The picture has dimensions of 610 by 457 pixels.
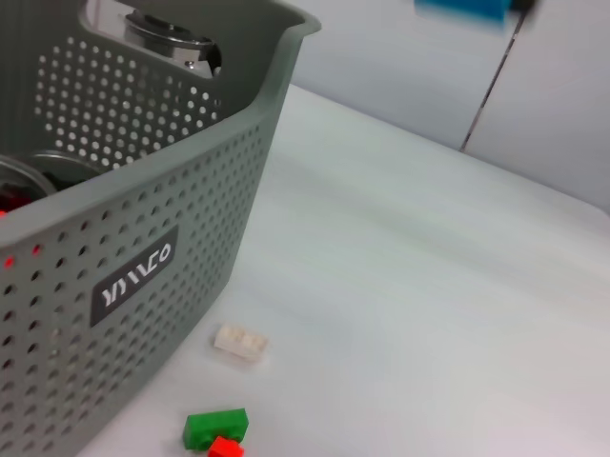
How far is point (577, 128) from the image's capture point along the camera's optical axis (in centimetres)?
77.0

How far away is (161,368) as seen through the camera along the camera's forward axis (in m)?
0.338

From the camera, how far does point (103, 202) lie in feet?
0.651

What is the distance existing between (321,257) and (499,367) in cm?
16.2

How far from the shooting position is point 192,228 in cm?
27.9

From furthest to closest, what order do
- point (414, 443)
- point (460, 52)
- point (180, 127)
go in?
point (460, 52) > point (180, 127) > point (414, 443)

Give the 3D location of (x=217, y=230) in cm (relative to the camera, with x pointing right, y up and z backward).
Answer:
(-4.5, 0.1, -32.1)

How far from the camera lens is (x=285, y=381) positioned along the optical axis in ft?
1.169

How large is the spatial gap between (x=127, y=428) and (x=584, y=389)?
330 millimetres

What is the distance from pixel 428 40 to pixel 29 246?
0.730 meters

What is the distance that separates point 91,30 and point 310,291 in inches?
9.61

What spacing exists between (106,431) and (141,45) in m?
0.353

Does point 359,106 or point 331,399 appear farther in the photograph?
point 359,106

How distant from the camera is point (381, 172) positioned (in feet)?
2.246

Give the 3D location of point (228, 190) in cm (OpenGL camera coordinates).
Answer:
(-3.8, 2.2, -30.9)

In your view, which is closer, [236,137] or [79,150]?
[236,137]

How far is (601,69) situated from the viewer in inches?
28.90

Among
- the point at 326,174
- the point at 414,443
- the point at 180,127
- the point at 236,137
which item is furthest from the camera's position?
the point at 326,174

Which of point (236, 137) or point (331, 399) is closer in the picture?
point (236, 137)

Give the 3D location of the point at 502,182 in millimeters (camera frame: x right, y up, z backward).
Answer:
(269, 67, -771)

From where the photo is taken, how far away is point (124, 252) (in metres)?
0.225

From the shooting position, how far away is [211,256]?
12.94 inches

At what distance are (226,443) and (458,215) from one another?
16.88 inches
